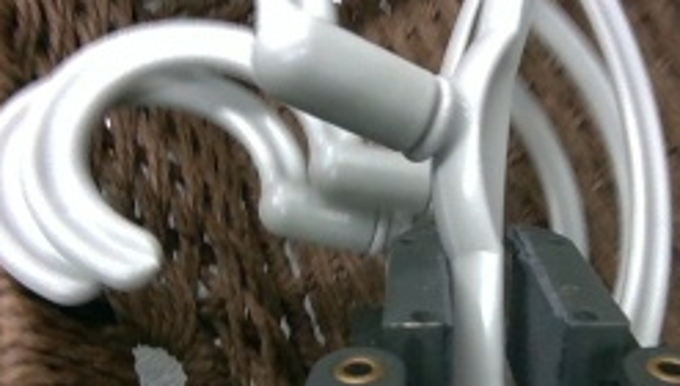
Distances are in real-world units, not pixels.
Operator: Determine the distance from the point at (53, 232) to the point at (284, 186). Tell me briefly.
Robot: approx 4.3cm
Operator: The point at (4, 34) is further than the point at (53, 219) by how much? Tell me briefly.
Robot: Around 3.9cm, I think.
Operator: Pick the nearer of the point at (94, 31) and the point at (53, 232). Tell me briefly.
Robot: The point at (53, 232), it seems.
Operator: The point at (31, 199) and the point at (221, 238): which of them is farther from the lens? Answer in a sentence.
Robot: That would be the point at (221, 238).
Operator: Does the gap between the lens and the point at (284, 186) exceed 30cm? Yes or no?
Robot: No.
